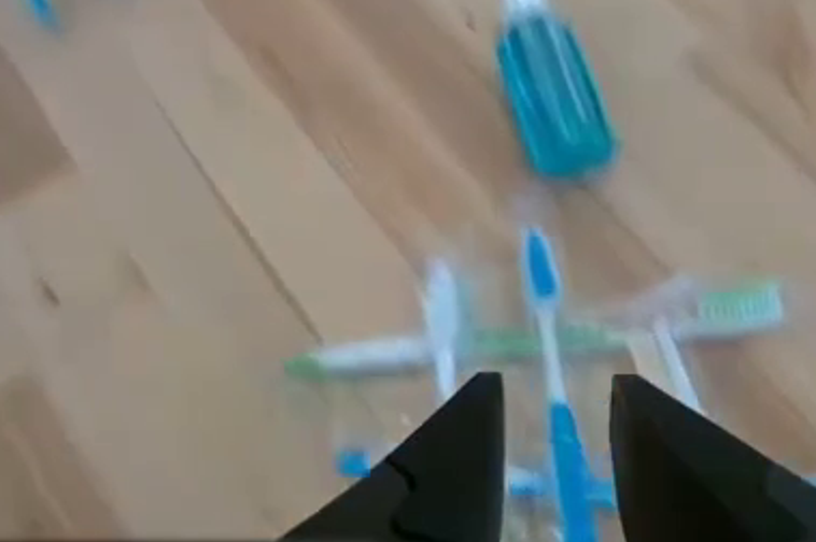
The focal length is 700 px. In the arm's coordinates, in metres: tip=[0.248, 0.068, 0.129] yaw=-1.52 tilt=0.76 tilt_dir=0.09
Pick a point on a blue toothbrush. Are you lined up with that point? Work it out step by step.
Blue toothbrush: at (552, 358)
Where the gripper would land if it went straight down: (539, 496)
Error right in the image: about 0.006 m
Error up in the image: about 0.050 m
Image right, in the arm's axes = (cos(yaw), sin(yaw)) = (cos(-1.52), sin(-1.52)) = (0.051, -0.999)
Image up, in the arm's axes = (-sin(yaw), cos(yaw)) = (0.999, 0.051)
Move = error right * image right + error up * image up = 0.006 * (0.051, -0.999) + 0.050 * (0.999, 0.051) = (0.050, -0.003) m
Target = tip + move = (0.248, 0.068) + (0.050, -0.003) = (0.298, 0.065) m
Length of the move = sqrt(0.050^2 + (-0.003)^2) = 0.050 m
Lined up (within 0.02 m)? 0.050 >= 0.02, so no
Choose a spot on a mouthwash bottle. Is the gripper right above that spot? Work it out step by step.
Mouthwash bottle: at (552, 87)
Where the gripper would land if it went straight down: (539, 496)
Error right in the image: about 0.008 m
Error up in the image: about 0.161 m
Image right, in the arm's axes = (cos(yaw), sin(yaw)) = (cos(-1.52), sin(-1.52)) = (0.051, -0.999)
Image up, in the arm's axes = (-sin(yaw), cos(yaw)) = (0.999, 0.051)
Move = error right * image right + error up * image up = 0.008 * (0.051, -0.999) + 0.161 * (0.999, 0.051) = (0.161, 0.000) m
Target = tip + move = (0.248, 0.068) + (0.161, 0.000) = (0.409, 0.068) m
Length of the move = sqrt(0.161^2 + 0.000^2) = 0.161 m
Lined up (within 0.02 m)? 0.161 >= 0.02, so no
